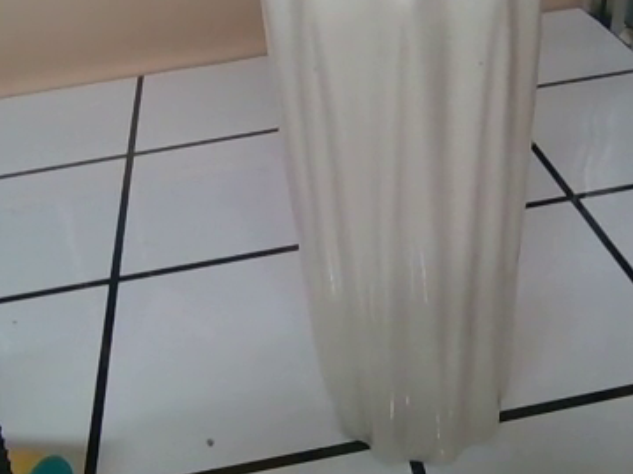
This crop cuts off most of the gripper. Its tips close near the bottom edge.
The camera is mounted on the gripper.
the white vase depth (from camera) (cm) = 14
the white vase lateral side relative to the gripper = right
